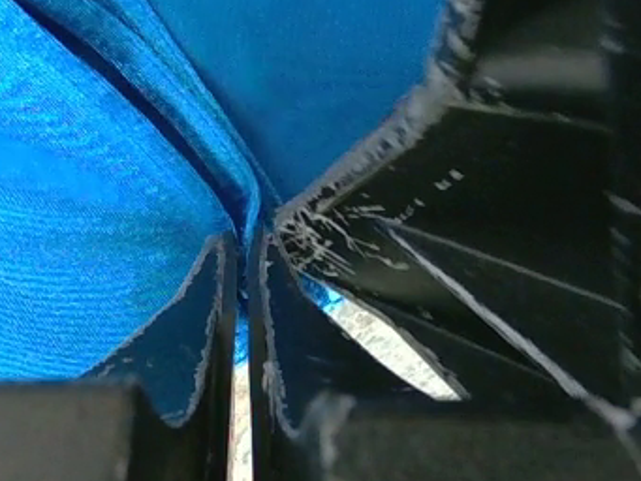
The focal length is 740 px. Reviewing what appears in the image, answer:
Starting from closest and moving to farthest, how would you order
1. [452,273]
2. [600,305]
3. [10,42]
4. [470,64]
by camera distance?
[470,64], [600,305], [452,273], [10,42]

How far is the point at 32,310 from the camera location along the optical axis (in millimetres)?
143

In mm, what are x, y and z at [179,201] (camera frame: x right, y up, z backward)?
(-28, 8, -144)

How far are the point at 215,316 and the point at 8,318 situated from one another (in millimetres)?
61

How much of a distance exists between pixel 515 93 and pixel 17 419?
4.5 cm

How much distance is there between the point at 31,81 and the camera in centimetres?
13.0

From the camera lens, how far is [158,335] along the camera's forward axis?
0.313 feet

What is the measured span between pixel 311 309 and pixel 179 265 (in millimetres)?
48

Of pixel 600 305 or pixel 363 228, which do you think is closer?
pixel 600 305

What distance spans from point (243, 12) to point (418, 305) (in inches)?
2.52

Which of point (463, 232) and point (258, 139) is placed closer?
point (463, 232)

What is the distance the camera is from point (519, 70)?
0.059 metres

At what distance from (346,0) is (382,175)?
0.187 ft

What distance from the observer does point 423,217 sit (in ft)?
0.320

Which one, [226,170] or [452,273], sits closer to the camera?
[452,273]

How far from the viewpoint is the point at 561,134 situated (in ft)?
0.213

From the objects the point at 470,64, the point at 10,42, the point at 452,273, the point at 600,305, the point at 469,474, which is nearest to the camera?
the point at 469,474

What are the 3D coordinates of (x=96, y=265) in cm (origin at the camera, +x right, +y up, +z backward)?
(-4.4, -0.5, -14.4)

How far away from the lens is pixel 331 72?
14.3 centimetres

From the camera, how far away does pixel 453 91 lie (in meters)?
0.066

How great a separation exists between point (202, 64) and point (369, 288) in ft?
0.176

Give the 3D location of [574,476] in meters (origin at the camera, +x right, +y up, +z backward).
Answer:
(0.011, -0.010, -0.034)

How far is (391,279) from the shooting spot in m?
0.119
